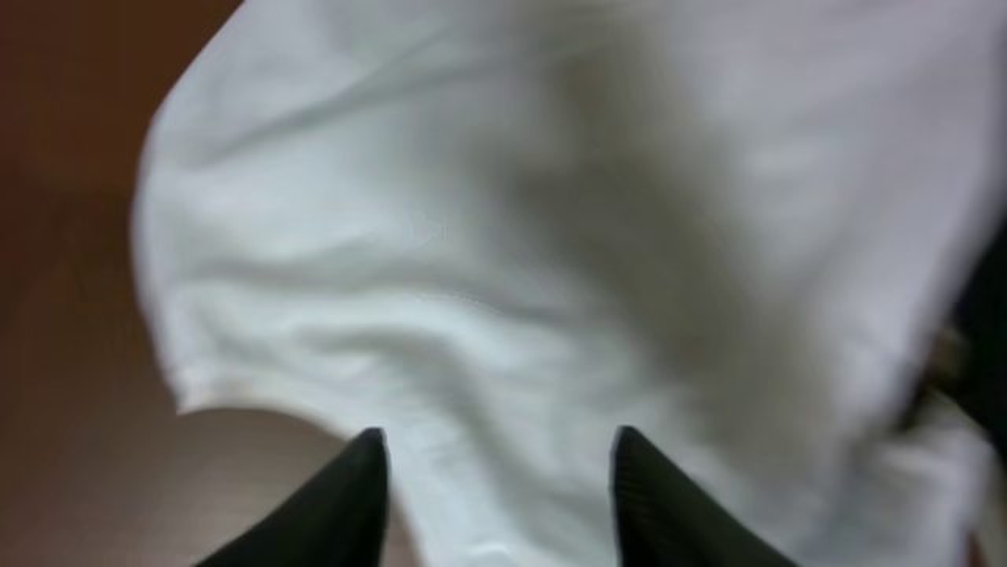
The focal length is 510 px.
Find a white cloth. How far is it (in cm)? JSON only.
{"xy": [532, 222], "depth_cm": 27.3}
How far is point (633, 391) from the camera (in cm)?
27.4
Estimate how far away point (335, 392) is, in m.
0.247
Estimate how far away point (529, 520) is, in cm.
25.8
